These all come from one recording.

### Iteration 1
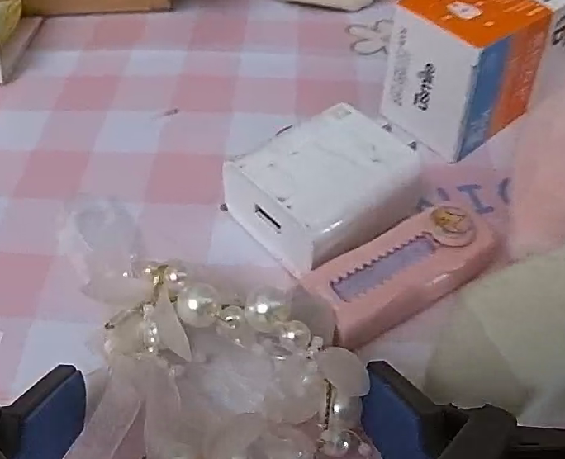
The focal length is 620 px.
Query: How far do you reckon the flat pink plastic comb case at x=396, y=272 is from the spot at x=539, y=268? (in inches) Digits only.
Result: 2.1
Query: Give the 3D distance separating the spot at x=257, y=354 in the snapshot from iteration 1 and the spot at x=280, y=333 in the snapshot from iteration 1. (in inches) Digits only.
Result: 0.3
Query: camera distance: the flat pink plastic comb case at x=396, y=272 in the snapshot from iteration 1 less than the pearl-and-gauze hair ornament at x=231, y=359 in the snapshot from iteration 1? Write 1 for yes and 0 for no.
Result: 0

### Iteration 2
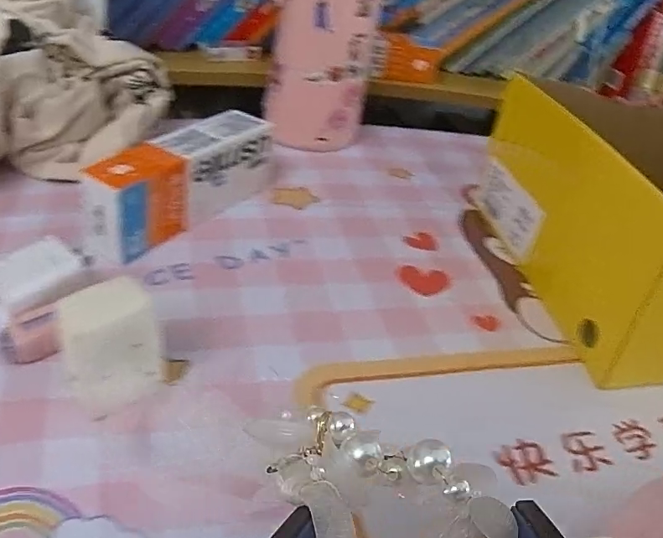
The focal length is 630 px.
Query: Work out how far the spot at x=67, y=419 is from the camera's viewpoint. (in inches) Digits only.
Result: 10.7
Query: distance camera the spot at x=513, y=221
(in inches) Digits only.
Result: 17.4
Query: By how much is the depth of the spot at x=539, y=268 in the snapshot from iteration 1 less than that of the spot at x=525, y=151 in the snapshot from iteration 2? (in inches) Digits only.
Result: 11.4
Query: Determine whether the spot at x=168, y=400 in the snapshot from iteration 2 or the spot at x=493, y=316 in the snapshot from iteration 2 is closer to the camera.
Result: spot at x=168, y=400 in the snapshot from iteration 2
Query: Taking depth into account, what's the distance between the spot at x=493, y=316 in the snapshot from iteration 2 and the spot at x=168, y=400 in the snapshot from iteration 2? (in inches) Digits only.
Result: 8.0
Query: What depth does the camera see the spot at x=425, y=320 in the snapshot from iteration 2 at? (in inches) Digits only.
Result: 14.5
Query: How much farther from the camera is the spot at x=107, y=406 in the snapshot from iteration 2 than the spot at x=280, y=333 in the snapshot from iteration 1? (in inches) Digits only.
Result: 5.1
